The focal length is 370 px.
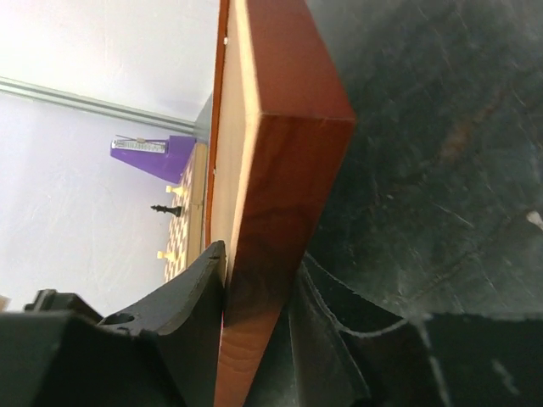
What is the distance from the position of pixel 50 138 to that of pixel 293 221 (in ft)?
3.33

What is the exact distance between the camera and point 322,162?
8.3cm

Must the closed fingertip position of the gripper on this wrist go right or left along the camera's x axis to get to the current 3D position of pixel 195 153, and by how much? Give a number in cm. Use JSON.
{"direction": "left", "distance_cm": 15.1}

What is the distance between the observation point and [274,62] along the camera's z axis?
90 millimetres

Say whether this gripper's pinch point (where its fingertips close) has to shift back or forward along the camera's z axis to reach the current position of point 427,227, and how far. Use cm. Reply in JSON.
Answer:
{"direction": "forward", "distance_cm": 4.3}

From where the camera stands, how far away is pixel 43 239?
2.866 ft

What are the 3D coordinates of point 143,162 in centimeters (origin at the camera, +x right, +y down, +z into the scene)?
(-31.5, -10.2, 89.1)

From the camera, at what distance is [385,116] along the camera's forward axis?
9.41 inches

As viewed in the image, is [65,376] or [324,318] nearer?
[65,376]

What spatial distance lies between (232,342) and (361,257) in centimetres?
12.3

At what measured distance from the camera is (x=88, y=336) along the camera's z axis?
0.121 feet

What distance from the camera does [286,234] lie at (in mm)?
99

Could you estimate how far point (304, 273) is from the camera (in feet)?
0.34

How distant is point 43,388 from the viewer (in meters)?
0.03

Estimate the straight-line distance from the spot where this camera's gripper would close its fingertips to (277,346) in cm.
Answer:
20.6

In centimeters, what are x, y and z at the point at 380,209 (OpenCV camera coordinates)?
(6.7, 0.3, 22.9)

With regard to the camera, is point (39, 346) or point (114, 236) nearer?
point (39, 346)

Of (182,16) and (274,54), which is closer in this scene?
(274,54)

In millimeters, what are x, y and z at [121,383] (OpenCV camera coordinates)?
(-19, 23, 46)

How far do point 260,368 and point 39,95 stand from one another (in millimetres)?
911

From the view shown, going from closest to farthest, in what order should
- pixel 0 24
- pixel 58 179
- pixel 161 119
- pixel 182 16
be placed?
pixel 182 16 → pixel 0 24 → pixel 58 179 → pixel 161 119

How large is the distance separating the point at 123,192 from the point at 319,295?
0.97m

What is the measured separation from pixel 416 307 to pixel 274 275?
11.2cm

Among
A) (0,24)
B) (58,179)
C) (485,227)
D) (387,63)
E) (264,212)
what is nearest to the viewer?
(264,212)

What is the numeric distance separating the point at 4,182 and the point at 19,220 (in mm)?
98

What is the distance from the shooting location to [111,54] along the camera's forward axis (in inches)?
29.72

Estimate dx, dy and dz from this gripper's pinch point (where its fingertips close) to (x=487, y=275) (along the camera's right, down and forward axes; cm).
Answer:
(9.9, 1.3, 0.9)
